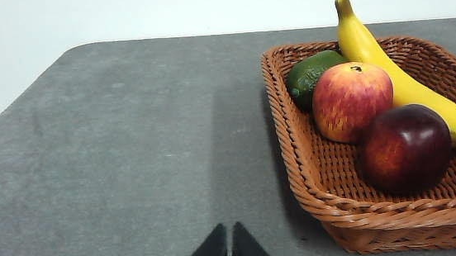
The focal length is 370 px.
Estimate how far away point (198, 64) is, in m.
0.583
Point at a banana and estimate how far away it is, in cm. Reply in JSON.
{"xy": [358, 45], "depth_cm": 39.4}
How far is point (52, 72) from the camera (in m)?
0.589
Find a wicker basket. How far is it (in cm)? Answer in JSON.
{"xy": [366, 220], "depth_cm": 20.5}
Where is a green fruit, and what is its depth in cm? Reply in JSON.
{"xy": [303, 77], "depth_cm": 38.5}
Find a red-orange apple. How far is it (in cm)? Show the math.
Location: (353, 92)
Edge pixels: (319, 129), (379, 67)
Apparent size = √((379 − 319)² + (129 − 67)²) = 86 px
True size ≈ 7.4 cm
Distance = focal length × true size / apparent size = 370 × 7.4 / 86 = 31.8 cm
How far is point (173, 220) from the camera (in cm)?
29.6
